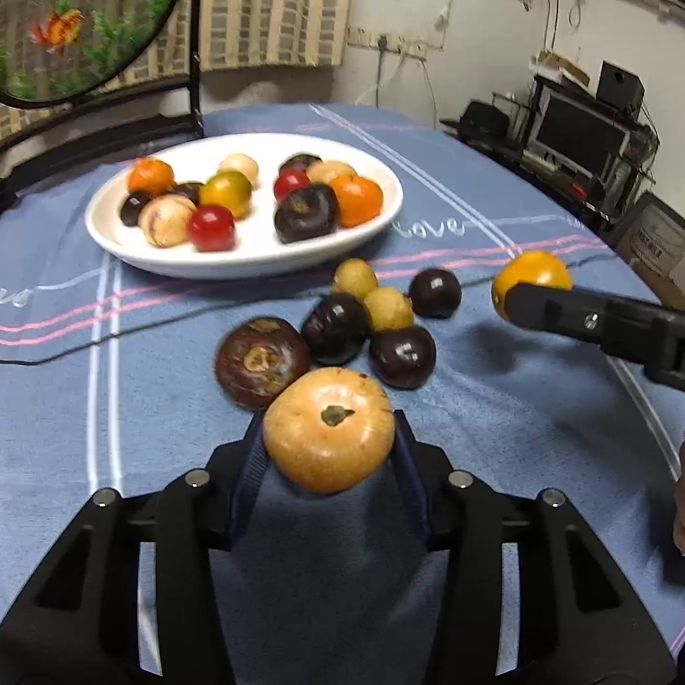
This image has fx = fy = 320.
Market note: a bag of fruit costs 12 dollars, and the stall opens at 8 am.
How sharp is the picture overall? The picture is a little soft, with some blur and grain in places.
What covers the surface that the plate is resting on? A blue patterned cloth
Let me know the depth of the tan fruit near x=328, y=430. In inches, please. 3.9
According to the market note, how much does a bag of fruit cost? 12 dollars
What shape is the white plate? The white plate looks oval from this angle, with a raised rim.
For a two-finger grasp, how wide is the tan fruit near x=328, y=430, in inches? 1.8
